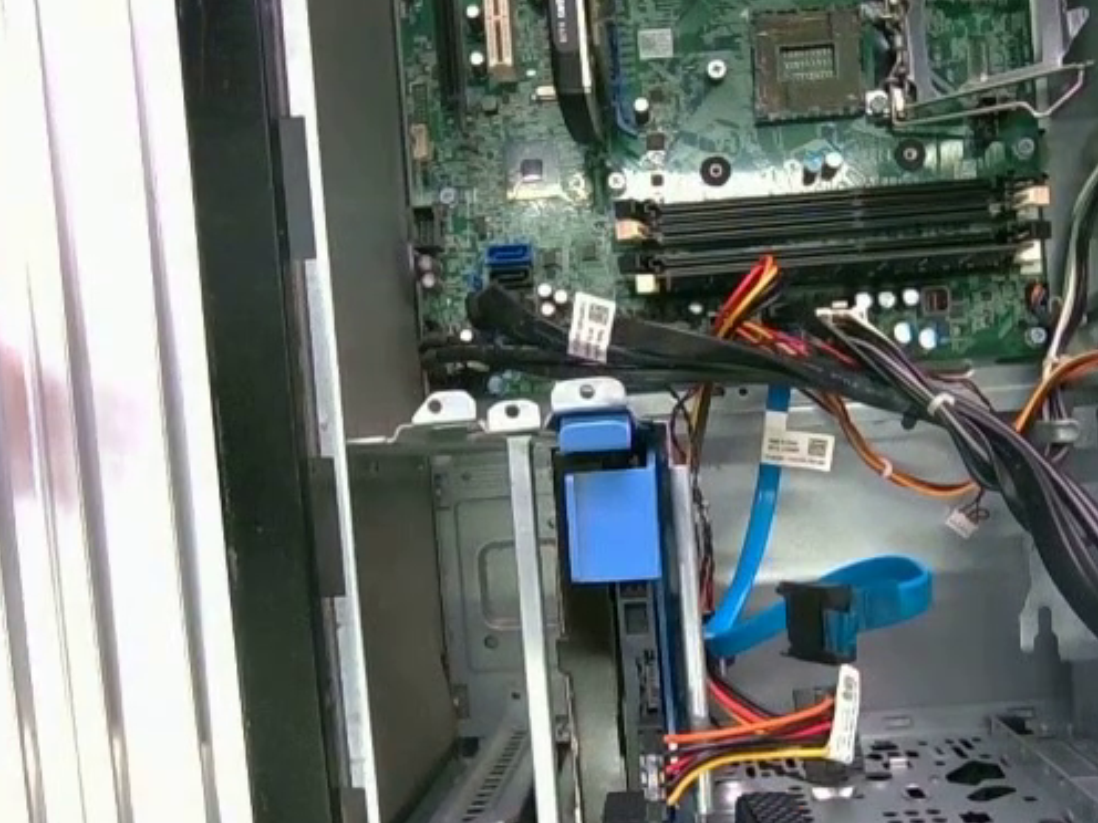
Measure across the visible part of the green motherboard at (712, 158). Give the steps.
True size ≈ 24.3 cm
Edge pixels: (408, 158), (1041, 158)
Size in pixels = 1041 - 408 = 633 px
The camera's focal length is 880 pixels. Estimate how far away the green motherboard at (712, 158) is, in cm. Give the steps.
Distance = focal length × true size / size in pixels = 880 × 24.3 / 633 = 33.8 cm
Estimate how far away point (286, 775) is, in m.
0.20
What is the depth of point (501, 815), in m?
0.26
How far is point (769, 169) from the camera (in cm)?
33.8
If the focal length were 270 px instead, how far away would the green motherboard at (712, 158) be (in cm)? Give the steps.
Distance = focal length × true size / size in pixels = 270 × 24.3 / 633 = 10.4 cm
